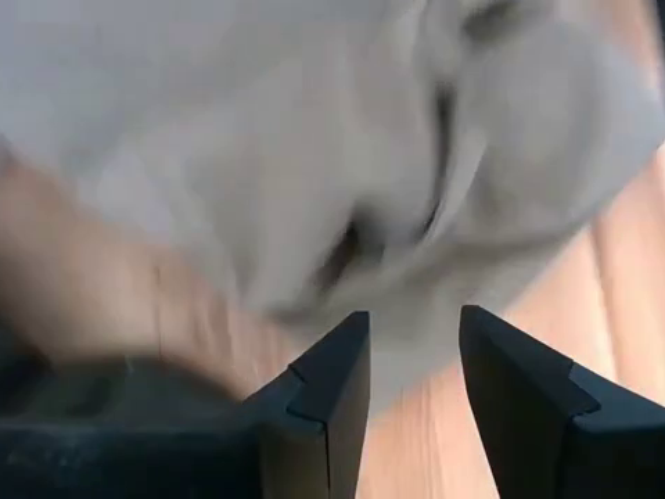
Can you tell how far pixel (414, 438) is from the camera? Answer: roughly 20.2 cm
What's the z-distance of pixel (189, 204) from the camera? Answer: roughly 21.7 cm
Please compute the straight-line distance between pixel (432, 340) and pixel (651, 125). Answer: roughly 15.4 cm
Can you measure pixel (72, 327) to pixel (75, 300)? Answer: roughly 1.3 cm
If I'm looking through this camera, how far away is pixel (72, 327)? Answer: roughly 21.7 cm
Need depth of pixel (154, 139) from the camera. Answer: roughly 22.0 cm
